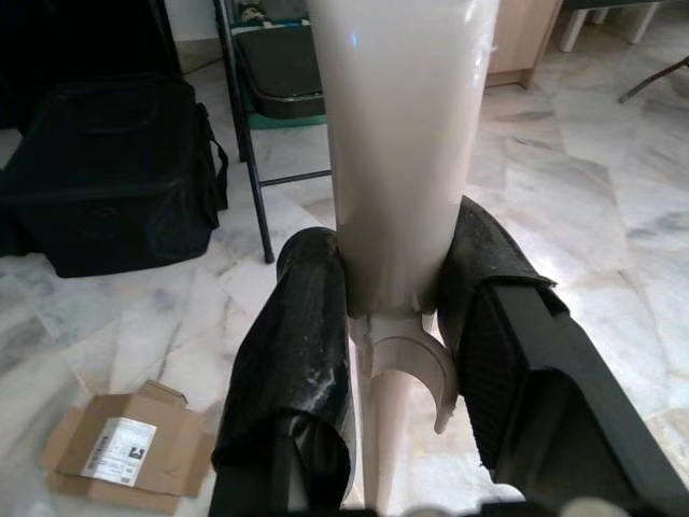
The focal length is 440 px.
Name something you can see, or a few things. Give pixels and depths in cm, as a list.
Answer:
- dustpan handle [401,141]: 6.2 cm

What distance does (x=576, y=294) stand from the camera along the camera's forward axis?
3.253 feet

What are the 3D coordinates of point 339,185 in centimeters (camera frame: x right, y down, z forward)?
(-0.1, -1.1, 7.5)

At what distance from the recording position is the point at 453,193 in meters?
0.071

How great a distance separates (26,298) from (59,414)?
29.6 cm

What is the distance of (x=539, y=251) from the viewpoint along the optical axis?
107.6 cm

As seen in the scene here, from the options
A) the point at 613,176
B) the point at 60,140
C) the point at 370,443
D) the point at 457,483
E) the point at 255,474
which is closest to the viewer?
the point at 255,474

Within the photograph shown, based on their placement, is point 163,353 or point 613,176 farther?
point 613,176

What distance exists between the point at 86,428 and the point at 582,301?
40.08 inches

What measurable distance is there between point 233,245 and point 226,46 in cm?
43.5

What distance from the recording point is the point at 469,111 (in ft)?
0.212

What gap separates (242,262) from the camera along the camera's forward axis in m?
1.017

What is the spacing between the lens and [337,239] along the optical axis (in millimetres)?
83

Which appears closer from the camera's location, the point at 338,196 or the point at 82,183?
the point at 338,196

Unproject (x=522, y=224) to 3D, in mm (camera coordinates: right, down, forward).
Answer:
(457, -73, 1139)

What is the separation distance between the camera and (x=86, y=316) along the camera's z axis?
907mm

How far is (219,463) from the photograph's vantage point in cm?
7.5
